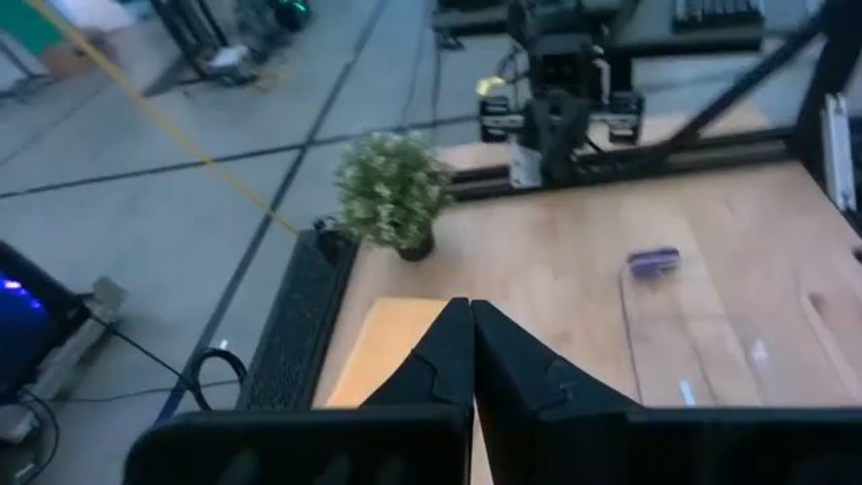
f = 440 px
The bushy potted plant at (x=393, y=177) less wide than 9 cm? (yes/no)
no
